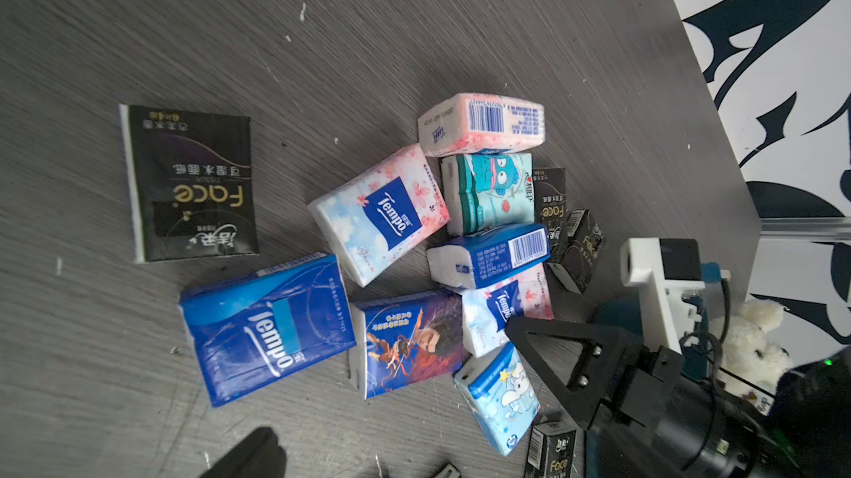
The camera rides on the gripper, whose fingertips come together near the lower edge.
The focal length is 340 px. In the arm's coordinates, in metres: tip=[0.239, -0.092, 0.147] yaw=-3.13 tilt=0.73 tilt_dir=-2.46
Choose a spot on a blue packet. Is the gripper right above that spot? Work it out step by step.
Blue packet: pixel (267, 324)
Going straight down, the gripper lands at: (318, 348)
Gap right in the image: about -0.025 m
Gap up in the image: about 0.015 m
Image right, in the arm's axes = (cos(yaw), sin(yaw)) = (cos(-3.13), sin(-3.13)) = (-1.000, -0.012)
Image up, in the arm's axes = (-sin(yaw), cos(yaw)) = (0.012, -1.000)
Move = gap right * image right + gap up * image up = -0.025 * (-1.000, -0.012) + 0.015 * (0.012, -1.000) = (0.025, -0.015) m
Goal = tip + move = (0.239, -0.092) + (0.025, -0.015) = (0.264, -0.107) m
Length of the move = sqrt(0.025^2 + (-0.015)^2) = 0.029 m
Lined up (within 0.02 m)? 0.029 >= 0.02, so no
